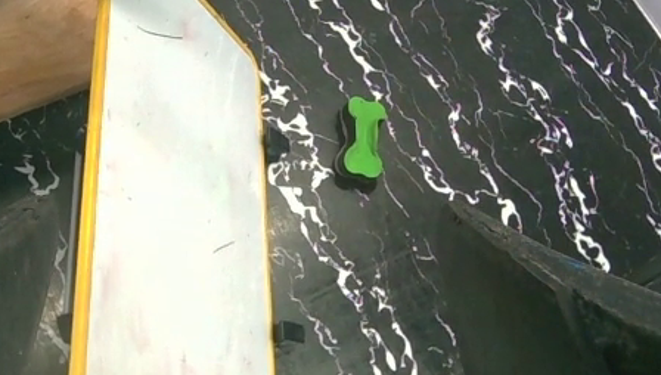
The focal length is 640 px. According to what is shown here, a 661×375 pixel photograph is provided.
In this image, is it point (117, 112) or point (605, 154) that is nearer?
point (117, 112)

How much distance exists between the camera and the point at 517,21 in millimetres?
711

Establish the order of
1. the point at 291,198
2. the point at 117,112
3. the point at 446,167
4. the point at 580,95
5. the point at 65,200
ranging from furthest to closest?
1. the point at 580,95
2. the point at 446,167
3. the point at 291,198
4. the point at 65,200
5. the point at 117,112

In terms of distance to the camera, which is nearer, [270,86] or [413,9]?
[270,86]

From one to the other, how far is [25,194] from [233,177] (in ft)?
0.512

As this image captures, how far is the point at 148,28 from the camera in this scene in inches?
14.44

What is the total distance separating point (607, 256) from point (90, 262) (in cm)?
51.1

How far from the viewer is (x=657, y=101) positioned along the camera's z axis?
0.749m

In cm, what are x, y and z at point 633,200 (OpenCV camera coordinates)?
(30.0, 1.1, 67.8)

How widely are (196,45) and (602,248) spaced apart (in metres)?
0.434

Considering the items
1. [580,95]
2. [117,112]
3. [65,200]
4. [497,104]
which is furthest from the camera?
[580,95]

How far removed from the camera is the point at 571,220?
637mm

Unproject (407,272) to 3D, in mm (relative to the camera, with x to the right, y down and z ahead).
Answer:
(62, 69, 550)

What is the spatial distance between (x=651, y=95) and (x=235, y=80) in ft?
1.651

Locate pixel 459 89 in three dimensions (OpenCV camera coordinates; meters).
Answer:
(0.126, -0.098, 0.644)

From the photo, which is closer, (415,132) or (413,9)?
(415,132)

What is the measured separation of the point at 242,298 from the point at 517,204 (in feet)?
0.997

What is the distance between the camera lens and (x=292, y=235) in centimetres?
52.1

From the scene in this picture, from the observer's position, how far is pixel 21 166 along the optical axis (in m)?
0.454

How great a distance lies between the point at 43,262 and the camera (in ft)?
0.455

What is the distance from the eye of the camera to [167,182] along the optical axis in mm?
360

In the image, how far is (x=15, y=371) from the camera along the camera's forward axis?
12.2 cm

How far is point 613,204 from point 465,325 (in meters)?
0.584
